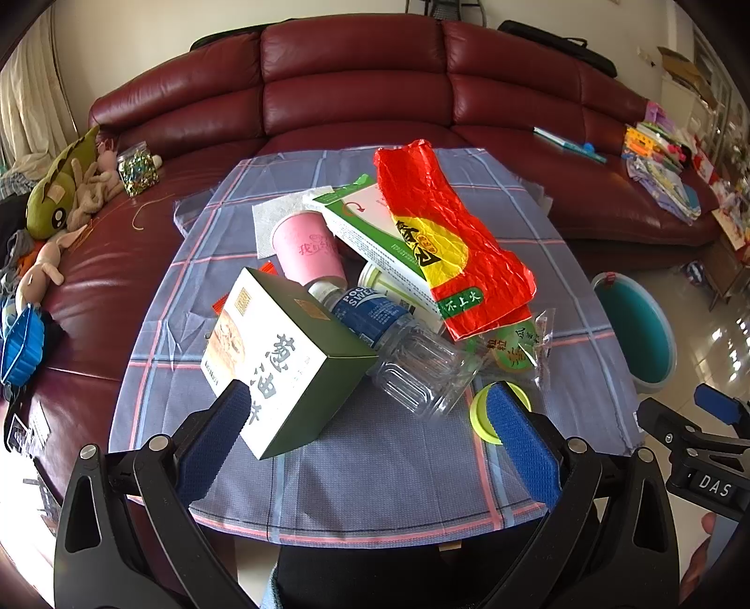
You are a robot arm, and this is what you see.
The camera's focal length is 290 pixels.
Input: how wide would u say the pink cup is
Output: 0.060 metres
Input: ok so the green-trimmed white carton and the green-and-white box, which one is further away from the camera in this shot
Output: the green-trimmed white carton
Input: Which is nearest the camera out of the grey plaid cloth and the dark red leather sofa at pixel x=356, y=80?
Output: the grey plaid cloth
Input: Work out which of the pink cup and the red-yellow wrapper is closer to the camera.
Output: the red-yellow wrapper
